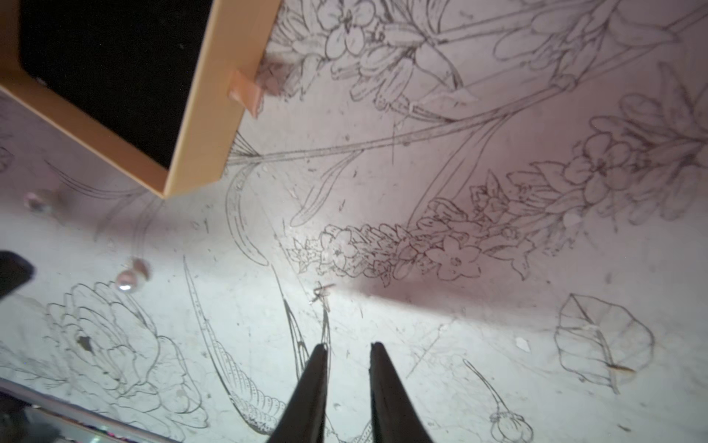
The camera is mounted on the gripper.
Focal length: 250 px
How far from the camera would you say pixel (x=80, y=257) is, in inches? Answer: Pixel (x=80, y=257) lies at roughly 6.3 inches from the camera.
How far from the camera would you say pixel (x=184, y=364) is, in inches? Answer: Pixel (x=184, y=364) lies at roughly 6.6 inches from the camera.
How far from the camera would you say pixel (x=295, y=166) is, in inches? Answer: Pixel (x=295, y=166) lies at roughly 4.3 inches from the camera.
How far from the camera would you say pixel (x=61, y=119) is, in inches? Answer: Pixel (x=61, y=119) lies at roughly 3.7 inches from the camera.
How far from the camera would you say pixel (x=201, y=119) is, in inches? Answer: Pixel (x=201, y=119) lies at roughly 3.5 inches from the camera.
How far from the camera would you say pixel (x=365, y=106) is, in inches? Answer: Pixel (x=365, y=106) lies at roughly 3.8 inches from the camera.
